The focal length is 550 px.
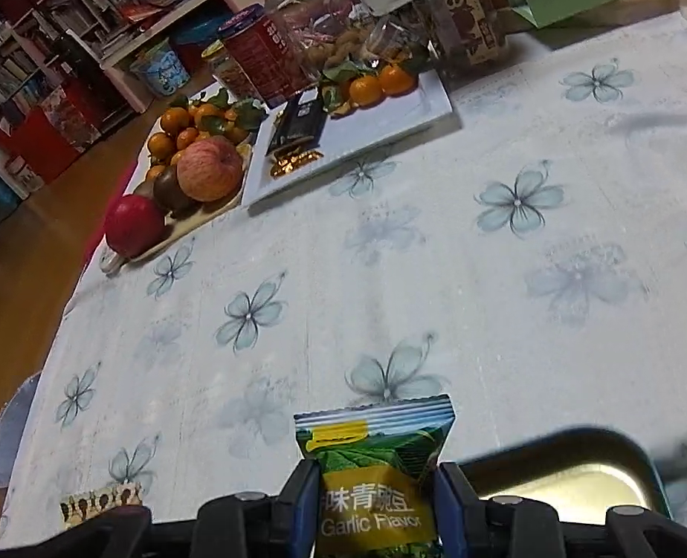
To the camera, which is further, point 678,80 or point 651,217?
point 678,80

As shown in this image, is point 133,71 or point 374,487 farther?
point 133,71

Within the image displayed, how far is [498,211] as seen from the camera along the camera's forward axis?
0.42 m

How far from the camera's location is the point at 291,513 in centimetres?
10.0

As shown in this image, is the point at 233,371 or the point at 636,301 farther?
the point at 233,371

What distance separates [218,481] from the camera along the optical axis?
0.38m

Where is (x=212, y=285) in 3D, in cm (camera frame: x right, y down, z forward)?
(-13.4, 0.5, 55.8)

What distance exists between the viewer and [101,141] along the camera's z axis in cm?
272.4

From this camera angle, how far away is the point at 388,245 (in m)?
0.46

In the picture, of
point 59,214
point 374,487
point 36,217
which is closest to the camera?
point 374,487

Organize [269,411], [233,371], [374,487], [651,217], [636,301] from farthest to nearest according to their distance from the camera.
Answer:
[233,371] → [269,411] → [651,217] → [636,301] → [374,487]

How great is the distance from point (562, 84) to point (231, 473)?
466 mm

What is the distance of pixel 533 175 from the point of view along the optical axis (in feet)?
1.42

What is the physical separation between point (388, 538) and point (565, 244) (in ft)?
0.97

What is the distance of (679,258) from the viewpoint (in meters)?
0.31

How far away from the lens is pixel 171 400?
1.555 feet

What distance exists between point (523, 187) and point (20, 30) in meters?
3.17

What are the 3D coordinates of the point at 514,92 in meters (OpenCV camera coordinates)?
(0.171, -0.194, 0.528)

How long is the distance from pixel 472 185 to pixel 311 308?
0.561 feet

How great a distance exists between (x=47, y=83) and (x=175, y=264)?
2810 mm

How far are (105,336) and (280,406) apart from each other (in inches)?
12.58

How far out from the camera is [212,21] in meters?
2.34

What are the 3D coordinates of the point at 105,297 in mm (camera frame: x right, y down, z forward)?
(-313, 18, 683)
